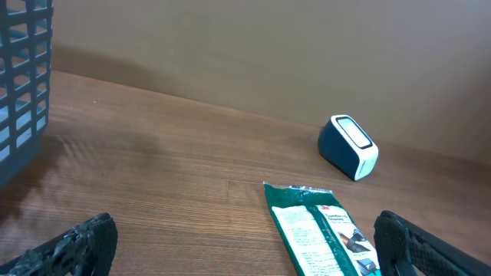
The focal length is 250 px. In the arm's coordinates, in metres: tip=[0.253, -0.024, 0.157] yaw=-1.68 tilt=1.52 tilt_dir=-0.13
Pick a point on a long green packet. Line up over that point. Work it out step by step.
Long green packet: at (331, 250)
Where the gripper would land: below the image
Error right in the image: about 0.157 m
Error up in the image: about 0.131 m
Image right, in the arm's axes = (cos(yaw), sin(yaw)) = (cos(-1.68), sin(-1.68)) = (-0.109, -0.994)
Image up, in the arm's axes = (-sin(yaw), cos(yaw)) = (0.994, -0.109)
Move = error right * image right + error up * image up = 0.157 * (-0.109, -0.994) + 0.131 * (0.994, -0.109) = (0.113, -0.170) m
Target = tip + move = (0.253, -0.024) + (0.113, -0.170) = (0.366, -0.194) m
Length of the move = sqrt(0.113^2 + (-0.170)^2) = 0.204 m
Lined up before moving (within 0.02 m)? 0.204 >= 0.02, so no
